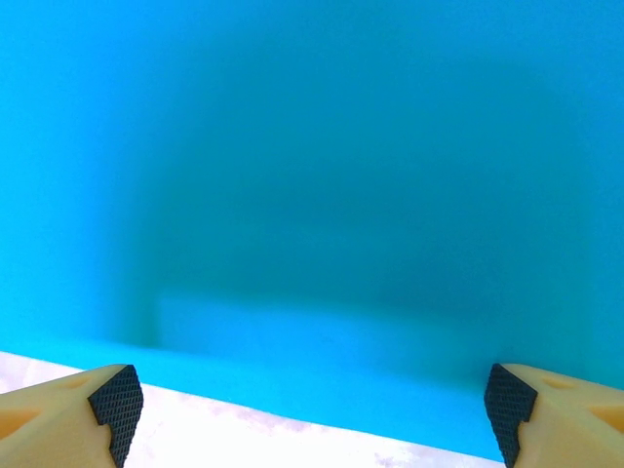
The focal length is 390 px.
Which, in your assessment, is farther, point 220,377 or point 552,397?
point 220,377

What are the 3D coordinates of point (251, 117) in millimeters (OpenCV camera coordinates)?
(-15, -30, 95)

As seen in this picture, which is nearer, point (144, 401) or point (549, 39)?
point (549, 39)

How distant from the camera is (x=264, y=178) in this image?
3.78 inches

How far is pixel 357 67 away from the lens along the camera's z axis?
90mm

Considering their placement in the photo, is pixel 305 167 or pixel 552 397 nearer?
pixel 552 397

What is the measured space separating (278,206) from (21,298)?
0.264 feet

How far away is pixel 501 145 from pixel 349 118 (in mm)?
36

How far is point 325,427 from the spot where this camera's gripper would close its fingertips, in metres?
0.017

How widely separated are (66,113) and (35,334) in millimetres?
64

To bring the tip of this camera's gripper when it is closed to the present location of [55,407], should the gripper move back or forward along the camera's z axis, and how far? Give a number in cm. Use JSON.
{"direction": "back", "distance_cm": 2.3}

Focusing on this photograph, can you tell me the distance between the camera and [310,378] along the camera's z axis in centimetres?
10.0

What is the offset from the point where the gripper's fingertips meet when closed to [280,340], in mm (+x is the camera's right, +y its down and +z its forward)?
(-9, -9, 7)

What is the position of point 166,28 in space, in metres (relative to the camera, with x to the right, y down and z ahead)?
(-0.036, -0.052, 0.095)

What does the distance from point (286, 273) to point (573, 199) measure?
0.229 feet

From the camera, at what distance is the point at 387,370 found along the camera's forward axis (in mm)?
97

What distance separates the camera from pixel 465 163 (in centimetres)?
8.9

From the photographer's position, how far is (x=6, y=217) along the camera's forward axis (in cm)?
10.7

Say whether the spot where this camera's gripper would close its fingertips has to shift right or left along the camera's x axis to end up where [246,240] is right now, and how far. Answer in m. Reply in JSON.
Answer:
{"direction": "left", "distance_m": 0.018}

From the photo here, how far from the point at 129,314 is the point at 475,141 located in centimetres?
10.0

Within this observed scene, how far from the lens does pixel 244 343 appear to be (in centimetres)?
10.2

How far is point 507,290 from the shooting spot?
9.1 centimetres

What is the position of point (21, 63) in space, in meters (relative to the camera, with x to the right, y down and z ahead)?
(-0.077, -0.047, 0.101)

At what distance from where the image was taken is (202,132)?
9.7cm

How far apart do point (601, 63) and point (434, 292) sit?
62 millimetres
